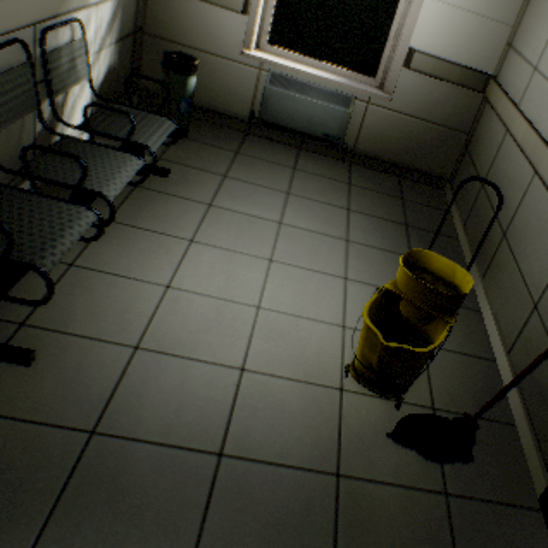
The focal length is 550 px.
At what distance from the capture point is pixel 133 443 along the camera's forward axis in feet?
7.80

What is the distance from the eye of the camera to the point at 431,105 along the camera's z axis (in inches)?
190

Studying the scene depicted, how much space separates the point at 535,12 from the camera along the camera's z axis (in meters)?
3.94

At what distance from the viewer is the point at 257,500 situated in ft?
7.38

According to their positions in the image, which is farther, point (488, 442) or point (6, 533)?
point (488, 442)

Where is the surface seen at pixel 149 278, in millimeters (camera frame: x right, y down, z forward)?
(-648, 16, 3240)

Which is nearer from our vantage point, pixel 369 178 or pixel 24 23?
pixel 24 23

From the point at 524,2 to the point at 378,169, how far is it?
1939mm

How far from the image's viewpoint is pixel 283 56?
4.93m

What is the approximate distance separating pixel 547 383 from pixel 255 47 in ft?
12.3

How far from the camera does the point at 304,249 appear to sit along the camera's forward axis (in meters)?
3.82

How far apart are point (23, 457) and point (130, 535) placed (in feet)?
1.66

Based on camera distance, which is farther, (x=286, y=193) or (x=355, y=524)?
(x=286, y=193)

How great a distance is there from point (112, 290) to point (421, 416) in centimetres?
172

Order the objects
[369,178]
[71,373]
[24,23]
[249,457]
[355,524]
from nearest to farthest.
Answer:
[355,524] < [249,457] < [71,373] < [24,23] < [369,178]

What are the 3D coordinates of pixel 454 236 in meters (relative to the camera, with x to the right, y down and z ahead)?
(1.54, -0.32, 4.47)

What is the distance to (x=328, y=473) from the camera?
94.4 inches

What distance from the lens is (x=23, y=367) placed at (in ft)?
8.52

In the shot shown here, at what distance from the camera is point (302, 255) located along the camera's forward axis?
12.3 ft

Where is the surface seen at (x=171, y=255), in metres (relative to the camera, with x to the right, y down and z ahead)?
(-0.57, -0.12, 3.45)

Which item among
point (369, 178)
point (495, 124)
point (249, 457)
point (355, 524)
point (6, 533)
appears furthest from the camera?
point (369, 178)

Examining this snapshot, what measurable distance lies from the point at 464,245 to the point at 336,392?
212 centimetres

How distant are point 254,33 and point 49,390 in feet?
11.3
